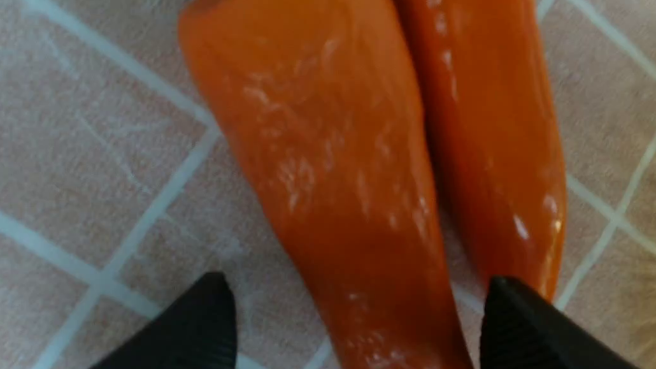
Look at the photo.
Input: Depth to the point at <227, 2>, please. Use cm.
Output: about 9cm
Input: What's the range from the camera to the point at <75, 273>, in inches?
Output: about 4in
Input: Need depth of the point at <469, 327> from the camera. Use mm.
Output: about 138mm
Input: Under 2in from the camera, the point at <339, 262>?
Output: no
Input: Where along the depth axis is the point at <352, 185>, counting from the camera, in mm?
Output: about 97mm
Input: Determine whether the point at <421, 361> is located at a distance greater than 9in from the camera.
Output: no
